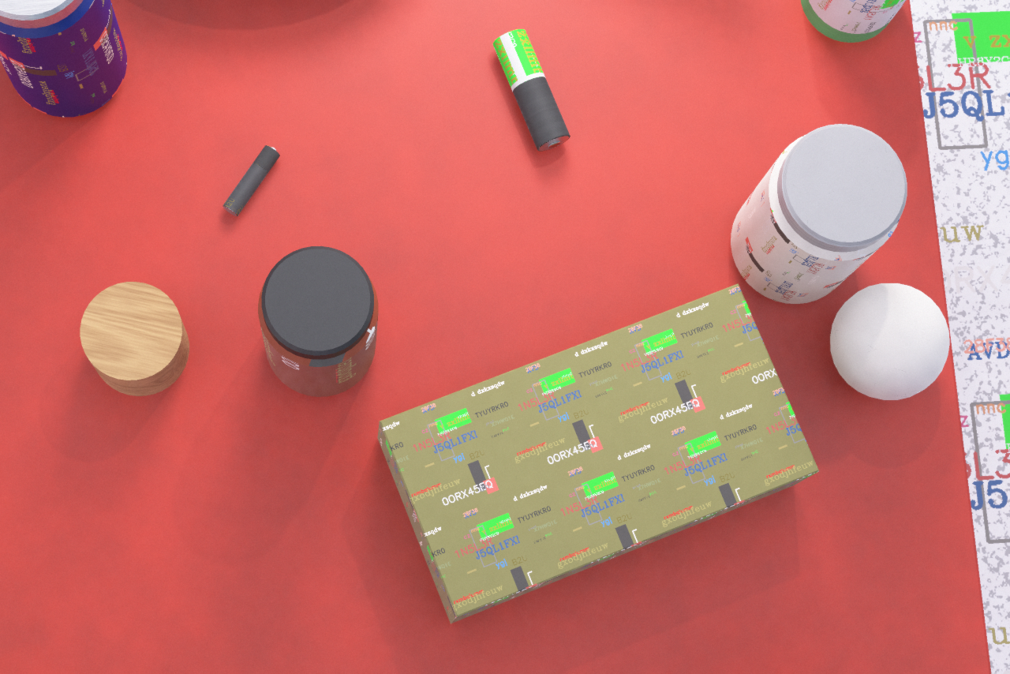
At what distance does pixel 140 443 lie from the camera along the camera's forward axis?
3.518ft

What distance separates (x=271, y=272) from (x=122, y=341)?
108 mm

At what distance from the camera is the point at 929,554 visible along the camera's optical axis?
3.596 feet

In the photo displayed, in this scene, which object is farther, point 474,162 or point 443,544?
point 474,162

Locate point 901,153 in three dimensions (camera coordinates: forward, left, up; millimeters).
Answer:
(1145, -238, 110)

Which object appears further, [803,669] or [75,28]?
[803,669]

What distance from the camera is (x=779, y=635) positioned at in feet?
3.542

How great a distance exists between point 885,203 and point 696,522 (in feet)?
0.661

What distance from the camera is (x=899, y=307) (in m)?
1.058

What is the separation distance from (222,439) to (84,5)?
0.254m

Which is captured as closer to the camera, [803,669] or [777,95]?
[803,669]

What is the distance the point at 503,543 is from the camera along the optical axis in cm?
101.6

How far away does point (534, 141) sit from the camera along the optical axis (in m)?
1.116

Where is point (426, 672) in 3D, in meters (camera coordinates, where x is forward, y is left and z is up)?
(1.059, 0.044, -0.186)

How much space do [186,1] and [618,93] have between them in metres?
0.261

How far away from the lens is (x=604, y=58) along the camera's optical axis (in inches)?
44.95

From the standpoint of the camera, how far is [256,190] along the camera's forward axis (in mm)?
1108
